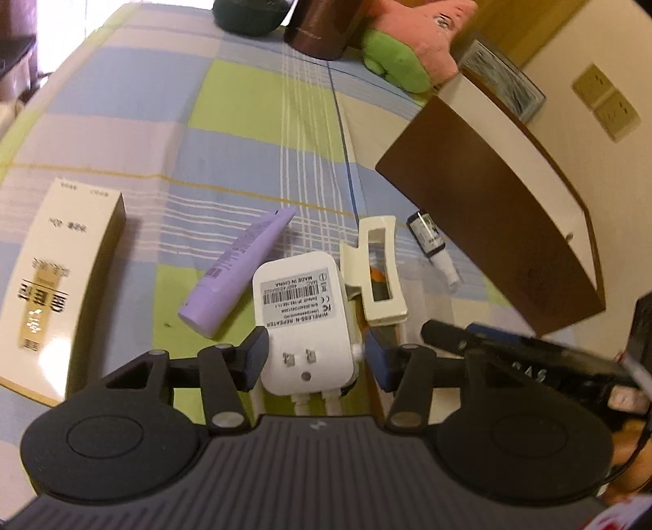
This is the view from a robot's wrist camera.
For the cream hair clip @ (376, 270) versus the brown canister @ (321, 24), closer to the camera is the cream hair clip.
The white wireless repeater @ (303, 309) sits 7.1 inches from the camera.
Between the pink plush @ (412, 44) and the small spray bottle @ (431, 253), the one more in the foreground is the small spray bottle.
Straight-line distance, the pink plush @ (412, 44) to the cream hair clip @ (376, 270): 15.8 inches.
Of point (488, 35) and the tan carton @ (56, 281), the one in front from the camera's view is the tan carton @ (56, 281).
